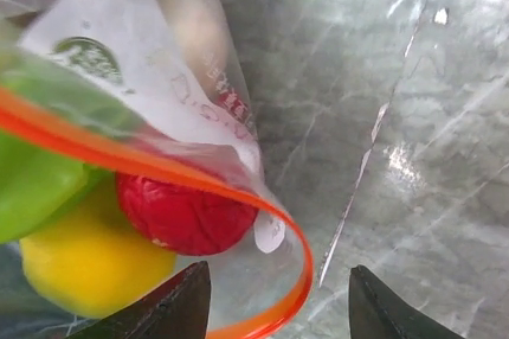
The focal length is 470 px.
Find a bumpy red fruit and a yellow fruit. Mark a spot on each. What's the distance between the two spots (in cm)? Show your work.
Bumpy red fruit: pixel (191, 221), depth ≈ 18.9 cm
Yellow fruit: pixel (88, 262), depth ≈ 20.8 cm
Offset across the image ≈ 5.4 cm
Depth offset = 20.8 - 18.9 = 1.9 cm
Straight-line distance = sqrt(offset across the image^2 + depth offset^2) = sqrt(5.4^2 + 1.9^2) = 5.7 cm
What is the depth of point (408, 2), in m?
0.196
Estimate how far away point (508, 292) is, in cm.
20.9
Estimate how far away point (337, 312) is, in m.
0.262
